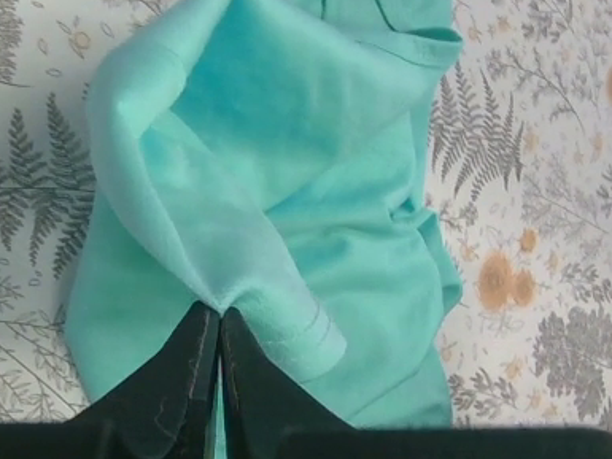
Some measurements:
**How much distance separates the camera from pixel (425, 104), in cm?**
40 centimeters

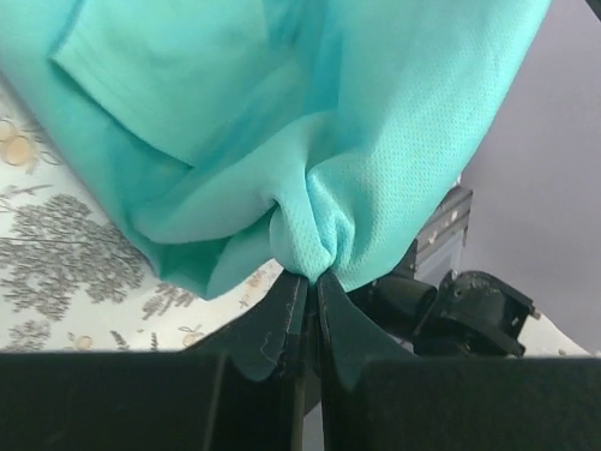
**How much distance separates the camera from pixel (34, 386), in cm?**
3 centimeters

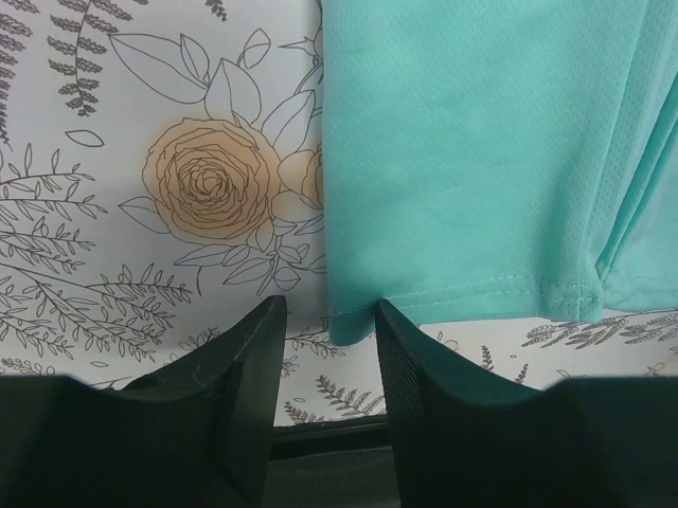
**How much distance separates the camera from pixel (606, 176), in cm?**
14 centimeters

